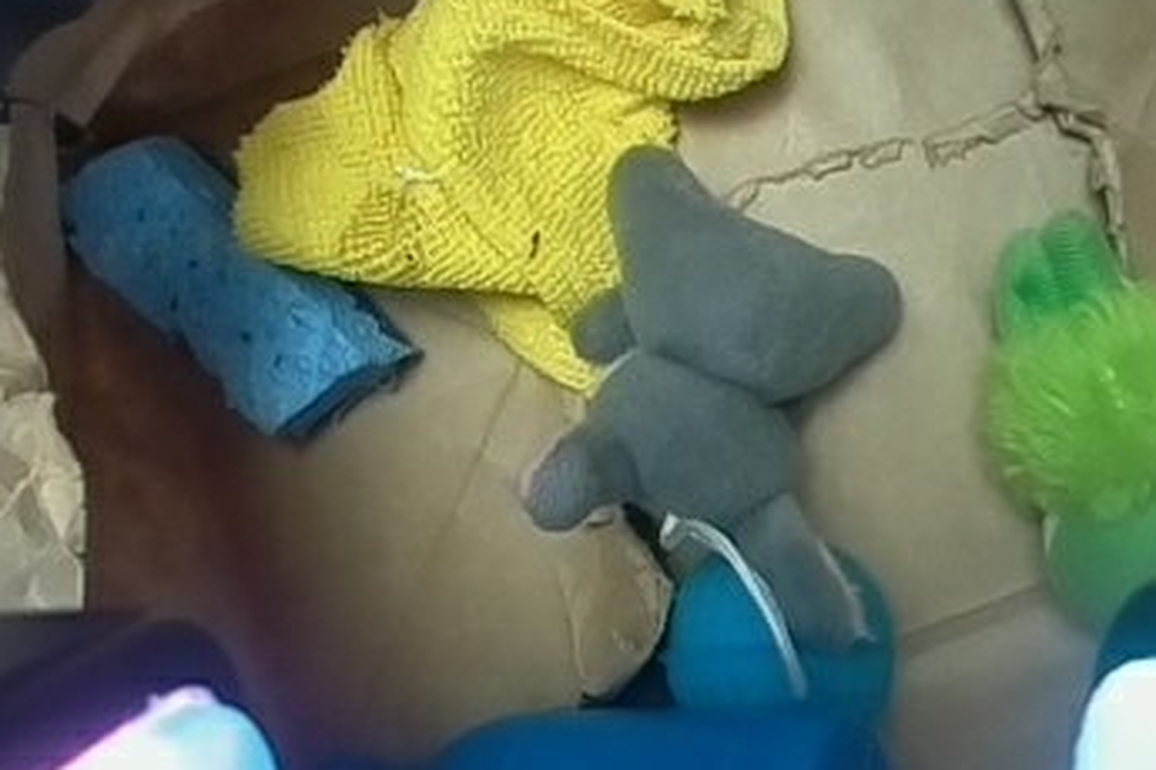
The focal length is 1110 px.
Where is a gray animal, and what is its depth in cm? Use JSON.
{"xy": [712, 366], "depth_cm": 18.2}
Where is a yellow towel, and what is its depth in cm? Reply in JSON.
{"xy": [547, 61], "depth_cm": 20.5}
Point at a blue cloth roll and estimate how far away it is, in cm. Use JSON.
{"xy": [239, 296], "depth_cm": 20.5}
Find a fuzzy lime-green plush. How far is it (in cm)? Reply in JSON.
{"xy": [1110, 410], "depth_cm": 17.9}
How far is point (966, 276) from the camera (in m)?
0.214
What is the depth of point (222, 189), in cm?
21.2
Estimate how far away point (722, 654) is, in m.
0.178
